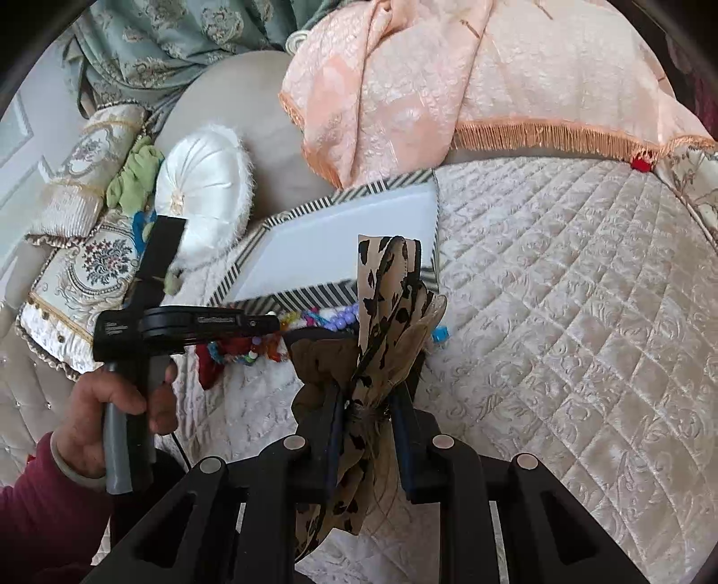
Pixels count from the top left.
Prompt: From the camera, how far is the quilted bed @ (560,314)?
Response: 18 centimetres

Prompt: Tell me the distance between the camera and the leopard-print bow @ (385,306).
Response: 11 centimetres

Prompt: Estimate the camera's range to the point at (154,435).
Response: 15 centimetres

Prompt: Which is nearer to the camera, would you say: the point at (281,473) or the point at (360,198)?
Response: the point at (281,473)

